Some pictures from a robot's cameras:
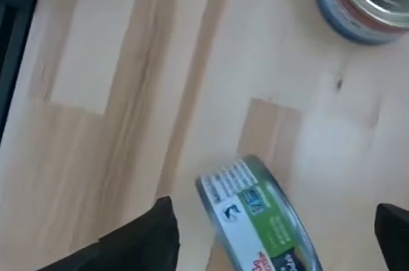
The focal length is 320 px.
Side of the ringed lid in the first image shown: right.
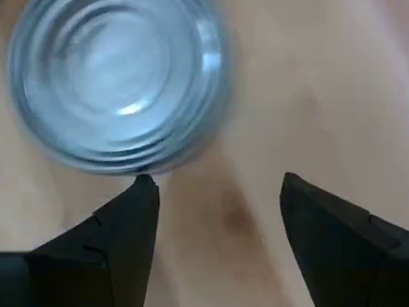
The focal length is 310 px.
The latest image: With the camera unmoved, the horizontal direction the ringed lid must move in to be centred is right.
